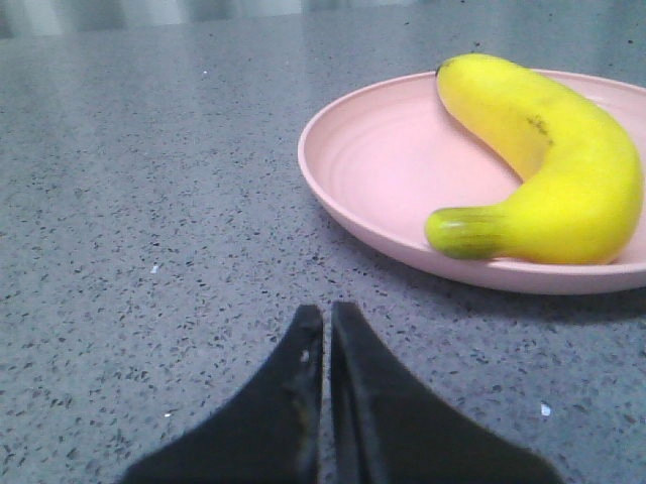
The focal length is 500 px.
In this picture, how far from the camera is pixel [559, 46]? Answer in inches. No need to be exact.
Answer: Somewhere near 19 inches.
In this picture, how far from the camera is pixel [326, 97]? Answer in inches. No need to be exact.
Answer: Somewhere near 15 inches.
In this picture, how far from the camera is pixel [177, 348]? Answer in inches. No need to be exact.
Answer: Somewhere near 7 inches.
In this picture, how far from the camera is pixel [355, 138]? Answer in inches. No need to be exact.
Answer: Somewhere near 12 inches.
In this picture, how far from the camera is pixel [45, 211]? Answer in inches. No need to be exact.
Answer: Somewhere near 10 inches.
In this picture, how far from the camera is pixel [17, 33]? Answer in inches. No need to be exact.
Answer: Somewhere near 24 inches.
